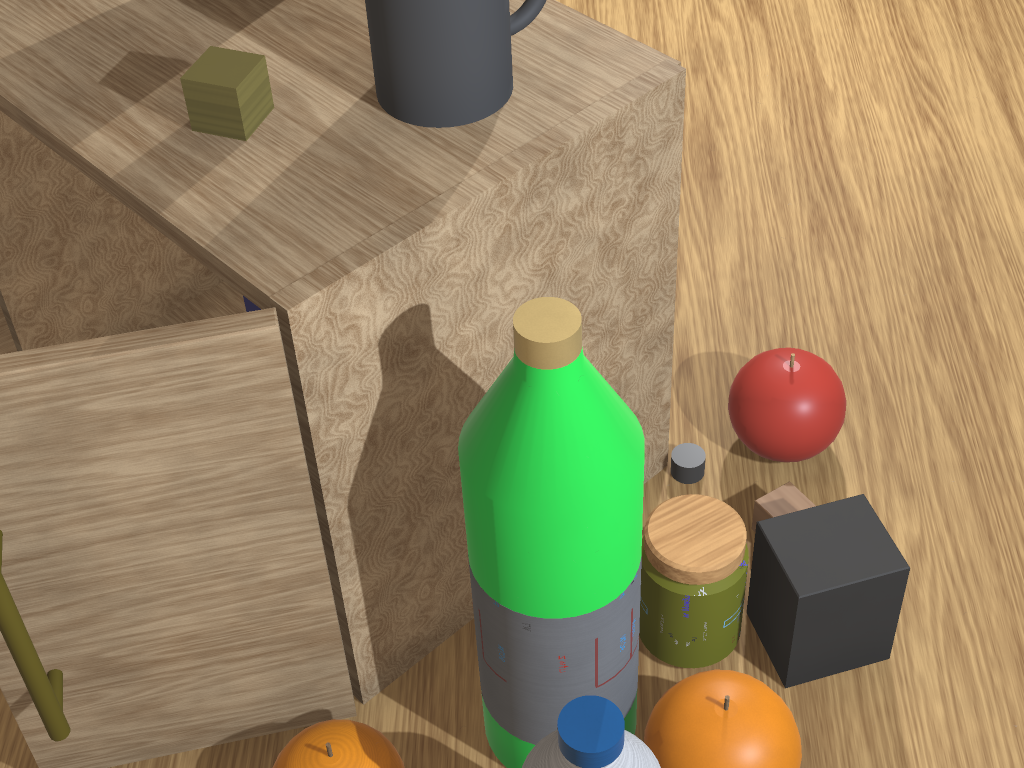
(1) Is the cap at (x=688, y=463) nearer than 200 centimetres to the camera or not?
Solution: yes
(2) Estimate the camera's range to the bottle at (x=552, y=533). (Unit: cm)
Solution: ~68.7 centimetres
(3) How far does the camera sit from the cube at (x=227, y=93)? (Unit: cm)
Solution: ~74.5 centimetres
